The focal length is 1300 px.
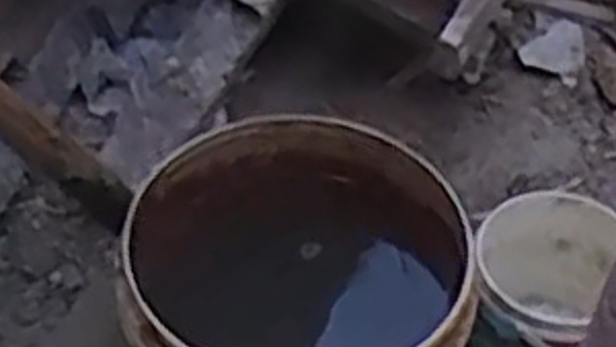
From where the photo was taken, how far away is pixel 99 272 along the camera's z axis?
1.531 m

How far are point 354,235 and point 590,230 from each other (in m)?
0.295

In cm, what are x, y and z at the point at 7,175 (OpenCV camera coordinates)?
(-35.9, 0.2, 154.7)

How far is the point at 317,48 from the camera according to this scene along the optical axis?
171.4 cm

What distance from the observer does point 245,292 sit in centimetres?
125.5

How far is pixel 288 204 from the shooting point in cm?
126.1

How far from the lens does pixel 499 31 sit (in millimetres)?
1812

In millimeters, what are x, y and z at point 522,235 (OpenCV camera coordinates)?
(233, 67, 1415)

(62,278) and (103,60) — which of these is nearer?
(62,278)

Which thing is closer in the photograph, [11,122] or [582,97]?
[11,122]

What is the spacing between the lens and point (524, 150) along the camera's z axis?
1.701m

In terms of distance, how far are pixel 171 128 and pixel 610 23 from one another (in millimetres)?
678

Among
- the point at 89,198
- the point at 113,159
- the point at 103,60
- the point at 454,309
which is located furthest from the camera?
the point at 103,60

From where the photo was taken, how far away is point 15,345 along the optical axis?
144.3 centimetres

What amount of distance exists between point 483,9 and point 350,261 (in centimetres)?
46.8

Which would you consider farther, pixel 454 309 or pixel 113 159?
pixel 113 159

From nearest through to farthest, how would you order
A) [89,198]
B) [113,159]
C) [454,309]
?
[454,309], [89,198], [113,159]

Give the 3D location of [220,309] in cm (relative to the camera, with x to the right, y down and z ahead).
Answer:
(-8.4, 13.1, 124.5)

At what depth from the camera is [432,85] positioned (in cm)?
175.2

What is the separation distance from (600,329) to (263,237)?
0.780 meters

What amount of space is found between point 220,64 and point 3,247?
35.7 centimetres

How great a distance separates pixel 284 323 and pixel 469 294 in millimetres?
269

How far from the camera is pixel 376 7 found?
173.3cm
